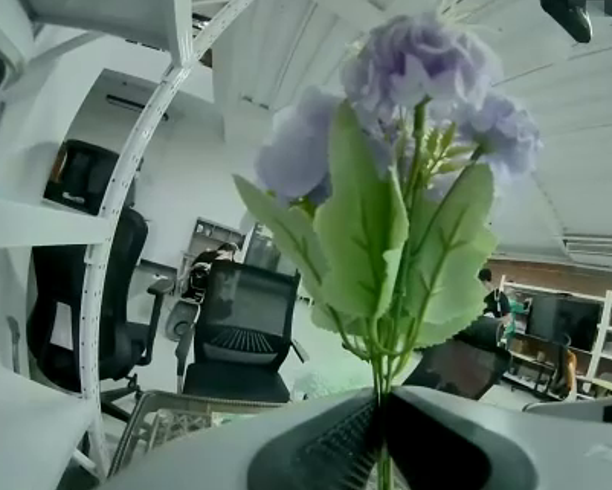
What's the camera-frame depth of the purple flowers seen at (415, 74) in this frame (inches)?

Roughly 3.2 inches

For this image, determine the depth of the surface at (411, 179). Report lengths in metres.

Roughly 0.090 metres

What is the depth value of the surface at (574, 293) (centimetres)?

Roughly 213.6 centimetres

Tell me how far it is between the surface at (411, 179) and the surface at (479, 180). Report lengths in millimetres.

Roughly 30 millimetres

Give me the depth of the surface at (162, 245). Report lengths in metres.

Roughly 3.701 metres

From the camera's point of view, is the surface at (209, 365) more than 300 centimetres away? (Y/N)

N

